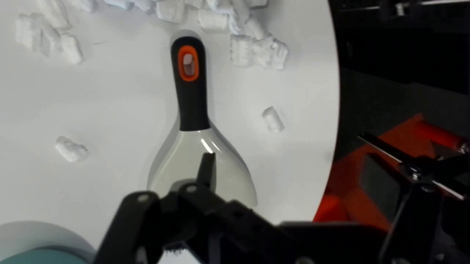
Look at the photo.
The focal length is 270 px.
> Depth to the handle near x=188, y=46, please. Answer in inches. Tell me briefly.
Seen from the camera, the handle near x=188, y=46 lies at a depth of 11.1 in.
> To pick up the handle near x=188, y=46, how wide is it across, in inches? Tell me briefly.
The width across the handle near x=188, y=46 works out to 1.3 in.
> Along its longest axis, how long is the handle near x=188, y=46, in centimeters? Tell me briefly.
The real-world length of the handle near x=188, y=46 comes to approximately 10.7 cm.
